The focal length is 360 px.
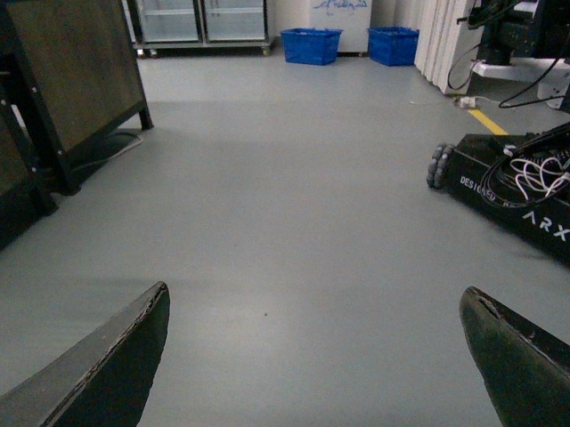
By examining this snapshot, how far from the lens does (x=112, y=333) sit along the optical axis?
75 mm

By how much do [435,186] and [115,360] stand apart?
4.010ft

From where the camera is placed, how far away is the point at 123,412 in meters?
0.077

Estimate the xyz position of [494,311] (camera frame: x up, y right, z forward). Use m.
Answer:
(-0.023, 0.051, 0.085)

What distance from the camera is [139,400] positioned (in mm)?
83

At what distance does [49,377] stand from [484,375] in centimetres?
9.9

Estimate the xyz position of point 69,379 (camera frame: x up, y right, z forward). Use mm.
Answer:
(-29, -39, 64)

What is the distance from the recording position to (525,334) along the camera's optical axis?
0.252ft

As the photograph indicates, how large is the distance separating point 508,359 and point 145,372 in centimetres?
8.5

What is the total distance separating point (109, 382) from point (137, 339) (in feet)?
0.036

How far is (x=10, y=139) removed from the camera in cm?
96.9

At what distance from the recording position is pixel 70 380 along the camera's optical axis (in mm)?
64

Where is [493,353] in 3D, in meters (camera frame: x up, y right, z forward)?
(-0.033, 0.050, 0.084)

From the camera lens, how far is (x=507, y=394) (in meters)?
0.080

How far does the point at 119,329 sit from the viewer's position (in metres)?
0.077

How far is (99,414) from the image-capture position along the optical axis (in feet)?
0.225
